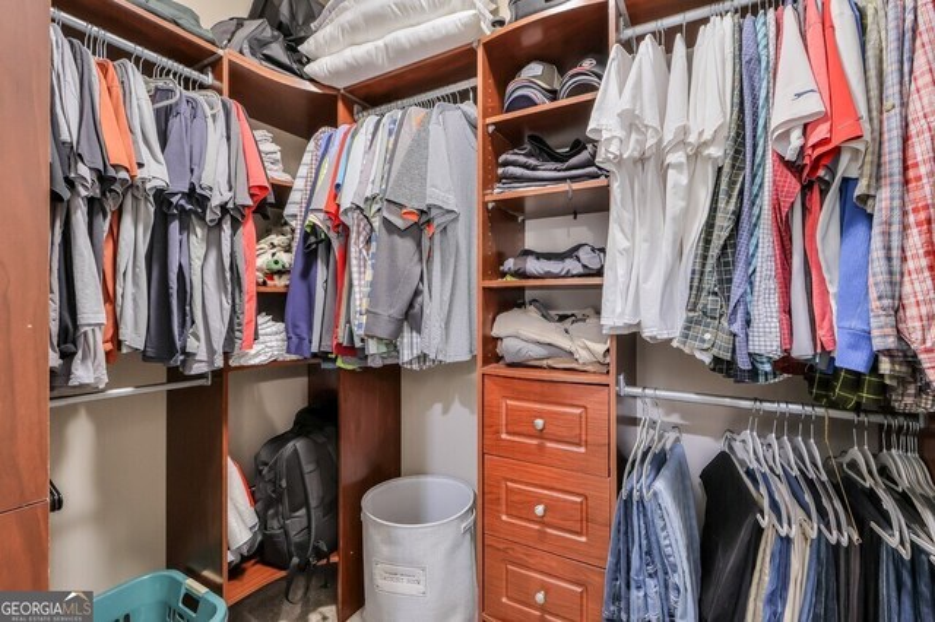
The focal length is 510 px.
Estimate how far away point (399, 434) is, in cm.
224.9
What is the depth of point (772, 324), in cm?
112.1
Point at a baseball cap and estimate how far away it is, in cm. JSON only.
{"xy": [532, 86], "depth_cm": 157.2}
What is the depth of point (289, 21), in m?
1.98
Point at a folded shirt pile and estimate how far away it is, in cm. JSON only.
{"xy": [552, 339], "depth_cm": 157.2}
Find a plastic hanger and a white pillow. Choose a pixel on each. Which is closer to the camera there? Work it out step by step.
Plastic hanger: at (817, 484), depth ≈ 120.4 cm
White pillow: at (396, 50), depth ≈ 168.0 cm
Compare the depths: 120.4 < 168.0
Answer: plastic hanger
